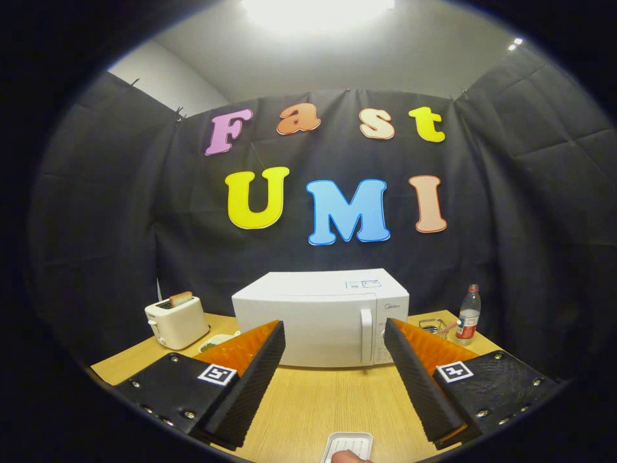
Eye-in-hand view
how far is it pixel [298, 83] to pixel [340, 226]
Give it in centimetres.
around 126.2 centimetres
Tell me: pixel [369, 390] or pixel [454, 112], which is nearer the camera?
pixel [369, 390]
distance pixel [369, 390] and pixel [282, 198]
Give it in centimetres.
around 84.5 centimetres
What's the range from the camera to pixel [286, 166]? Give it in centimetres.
around 92.1 centimetres
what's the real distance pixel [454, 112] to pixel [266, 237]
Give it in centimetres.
around 127.8 centimetres
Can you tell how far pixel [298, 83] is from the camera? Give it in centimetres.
around 115.3 centimetres
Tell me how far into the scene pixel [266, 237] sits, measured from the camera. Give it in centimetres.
around 90.1 centimetres
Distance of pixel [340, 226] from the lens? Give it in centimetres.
around 85.5 centimetres
